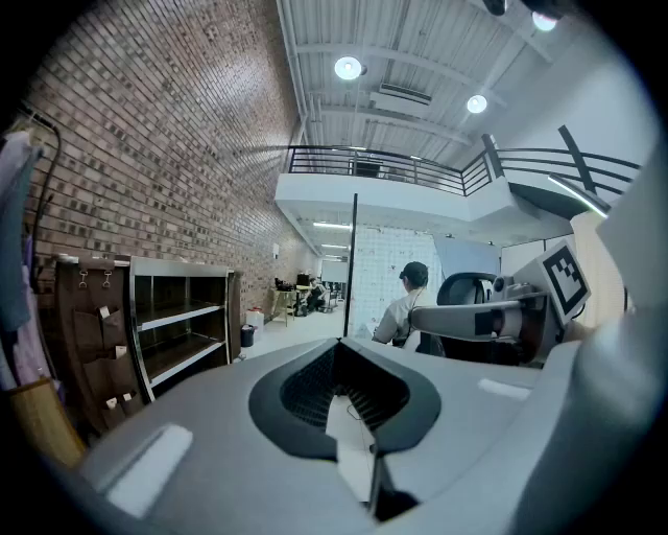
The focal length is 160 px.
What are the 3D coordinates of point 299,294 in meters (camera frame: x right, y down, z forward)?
(-0.978, 0.861, 4.204)

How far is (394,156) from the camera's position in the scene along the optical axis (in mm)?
3153

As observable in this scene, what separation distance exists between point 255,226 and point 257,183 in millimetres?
693

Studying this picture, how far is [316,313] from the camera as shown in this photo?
4226mm

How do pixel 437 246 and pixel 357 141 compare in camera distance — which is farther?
pixel 357 141

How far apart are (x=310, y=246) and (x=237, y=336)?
5.245 m

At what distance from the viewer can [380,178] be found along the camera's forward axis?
2948mm

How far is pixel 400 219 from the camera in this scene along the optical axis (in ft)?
10.963

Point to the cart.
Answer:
[179,315]

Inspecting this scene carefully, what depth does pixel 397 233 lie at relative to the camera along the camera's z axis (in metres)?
2.169

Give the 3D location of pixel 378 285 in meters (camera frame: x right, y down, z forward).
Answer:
(0.601, 0.318, 2.117)

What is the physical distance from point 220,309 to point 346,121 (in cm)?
552.2

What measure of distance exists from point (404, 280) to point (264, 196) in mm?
2634

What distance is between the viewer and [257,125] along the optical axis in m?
1.799

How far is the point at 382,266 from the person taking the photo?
2.138 meters

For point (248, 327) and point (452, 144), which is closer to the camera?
point (248, 327)

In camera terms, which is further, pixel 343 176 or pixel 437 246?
pixel 343 176

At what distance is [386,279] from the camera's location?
2.114 m
